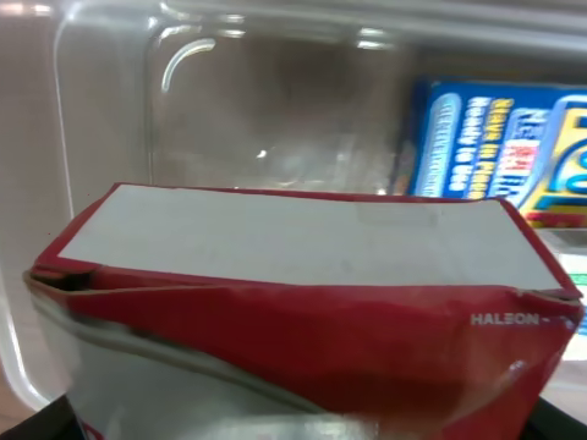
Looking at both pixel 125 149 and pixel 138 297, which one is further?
pixel 125 149

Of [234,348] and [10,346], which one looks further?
[10,346]

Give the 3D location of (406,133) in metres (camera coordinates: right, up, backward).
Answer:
(0.052, 0.040, -0.183)

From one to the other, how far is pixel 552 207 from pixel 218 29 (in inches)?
6.20

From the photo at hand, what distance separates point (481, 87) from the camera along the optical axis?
5.70 inches

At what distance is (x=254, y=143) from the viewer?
0.613 feet

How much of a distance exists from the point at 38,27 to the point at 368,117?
0.492 ft

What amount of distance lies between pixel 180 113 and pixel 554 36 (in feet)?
0.537

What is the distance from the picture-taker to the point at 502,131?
15.1 cm

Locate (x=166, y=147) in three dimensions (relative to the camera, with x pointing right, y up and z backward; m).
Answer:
(-0.060, 0.035, -0.188)

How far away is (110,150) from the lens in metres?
0.190

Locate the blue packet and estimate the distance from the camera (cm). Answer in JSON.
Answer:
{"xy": [541, 135], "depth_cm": 15.1}

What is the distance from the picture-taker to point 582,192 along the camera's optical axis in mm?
160

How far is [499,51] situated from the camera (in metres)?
0.168

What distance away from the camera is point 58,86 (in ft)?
0.586

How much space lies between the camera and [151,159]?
191mm

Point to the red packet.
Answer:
[297, 293]

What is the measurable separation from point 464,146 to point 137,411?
142 mm

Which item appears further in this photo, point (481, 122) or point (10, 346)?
point (10, 346)
